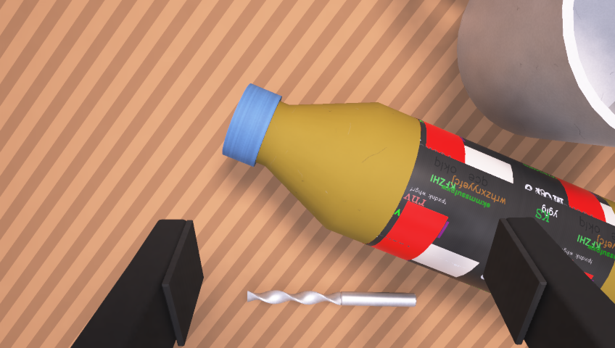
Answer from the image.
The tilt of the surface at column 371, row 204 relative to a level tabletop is 16°.
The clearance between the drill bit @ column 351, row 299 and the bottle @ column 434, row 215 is 26 millimeters.
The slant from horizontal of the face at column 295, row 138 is 26°.
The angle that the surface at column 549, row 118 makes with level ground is 90°.
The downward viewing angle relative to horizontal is 81°.
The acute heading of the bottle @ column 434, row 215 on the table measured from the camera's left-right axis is 22°.
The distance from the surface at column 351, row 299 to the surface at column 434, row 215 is 74 millimeters.
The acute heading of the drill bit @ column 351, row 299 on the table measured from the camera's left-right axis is 2°.
